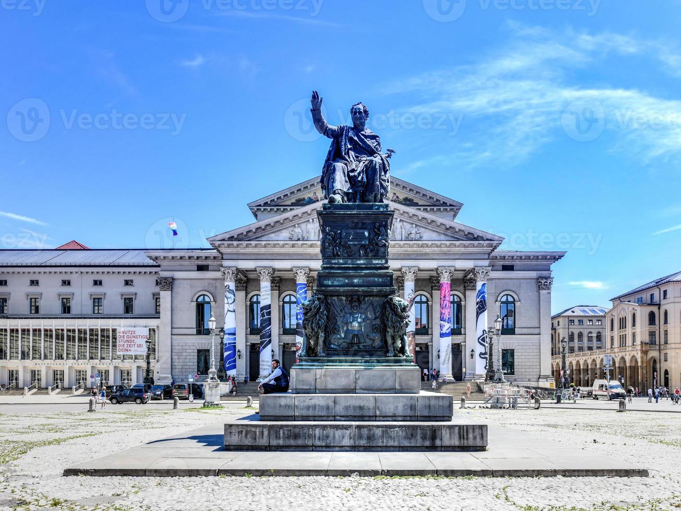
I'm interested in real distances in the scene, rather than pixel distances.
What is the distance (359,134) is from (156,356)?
216ft

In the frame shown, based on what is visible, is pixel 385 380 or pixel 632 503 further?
pixel 385 380

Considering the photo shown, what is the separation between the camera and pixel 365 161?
15.0 meters

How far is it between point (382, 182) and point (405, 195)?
61.2 metres

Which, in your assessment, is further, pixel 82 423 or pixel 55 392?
pixel 55 392

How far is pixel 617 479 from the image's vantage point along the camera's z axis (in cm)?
1120

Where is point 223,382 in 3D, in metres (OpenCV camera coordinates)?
(-10.39, 11.26, 63.61)

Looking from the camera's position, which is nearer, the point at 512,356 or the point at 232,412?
the point at 232,412

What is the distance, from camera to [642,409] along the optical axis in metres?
47.0

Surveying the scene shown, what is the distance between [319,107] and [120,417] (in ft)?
83.6

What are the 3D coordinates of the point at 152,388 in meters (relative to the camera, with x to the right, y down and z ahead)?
(-16.34, 11.58, 62.56)

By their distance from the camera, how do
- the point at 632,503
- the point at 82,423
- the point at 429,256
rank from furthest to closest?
the point at 429,256, the point at 82,423, the point at 632,503

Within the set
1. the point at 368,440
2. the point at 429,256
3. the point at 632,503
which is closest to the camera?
the point at 632,503

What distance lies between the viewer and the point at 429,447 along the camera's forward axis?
12.7 meters

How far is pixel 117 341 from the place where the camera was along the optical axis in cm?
7567

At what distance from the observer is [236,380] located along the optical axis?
219ft

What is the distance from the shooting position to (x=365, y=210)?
14304 mm

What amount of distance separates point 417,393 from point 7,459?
30.5 feet

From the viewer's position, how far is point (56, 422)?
31270 mm

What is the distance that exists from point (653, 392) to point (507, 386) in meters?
29.6

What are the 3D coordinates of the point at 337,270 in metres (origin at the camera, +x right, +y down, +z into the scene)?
(-0.06, 0.29, 14.10)

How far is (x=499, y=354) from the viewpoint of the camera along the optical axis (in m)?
55.2

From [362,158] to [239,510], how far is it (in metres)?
8.15
